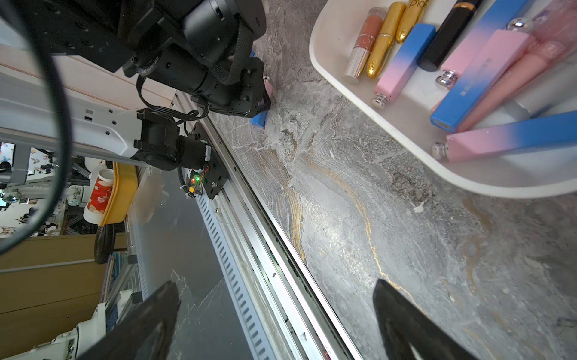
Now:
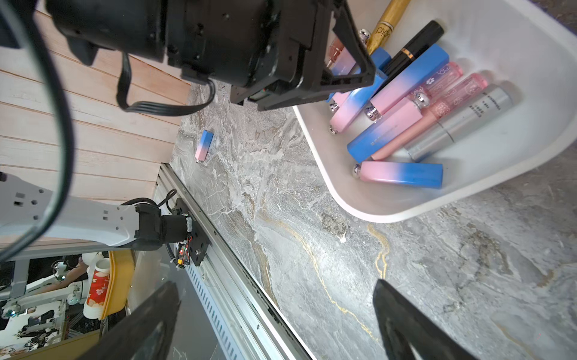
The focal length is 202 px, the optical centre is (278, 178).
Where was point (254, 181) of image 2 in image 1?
[303, 119]
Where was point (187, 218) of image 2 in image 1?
[207, 145]
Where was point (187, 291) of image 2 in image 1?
[194, 221]
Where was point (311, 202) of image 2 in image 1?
[382, 156]
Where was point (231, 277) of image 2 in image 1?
[251, 218]
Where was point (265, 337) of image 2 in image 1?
[281, 287]
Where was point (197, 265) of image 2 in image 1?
[211, 197]
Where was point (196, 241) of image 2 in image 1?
[213, 173]
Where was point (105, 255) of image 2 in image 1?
[109, 165]
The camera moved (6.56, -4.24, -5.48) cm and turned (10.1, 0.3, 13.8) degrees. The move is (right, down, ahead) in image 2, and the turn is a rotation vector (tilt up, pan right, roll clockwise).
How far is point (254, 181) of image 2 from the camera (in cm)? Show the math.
In image 1: (303, 119)
Lens distortion: small
With the camera's turn undone = (303, 119) rotated by (-10.1, -0.3, -13.8) degrees = (291, 152)
Disparity in x = 291 - 254 = 37 px
Pixels from centre = 291 - 278 = 13 px
Depth = (focal length * move right - pixels from centre * move ahead) / disparity = (202 * 6.56 - 13 * (-5.48)) / 37 = (1325.12 - (-71.24)) / 37 = 1396.36 / 37 = 37.7 cm
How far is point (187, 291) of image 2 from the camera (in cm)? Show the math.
In image 1: (194, 221)
Lens distortion: small, but non-square pixels can throw off triangulation
Estimated depth ~ 49.6 cm
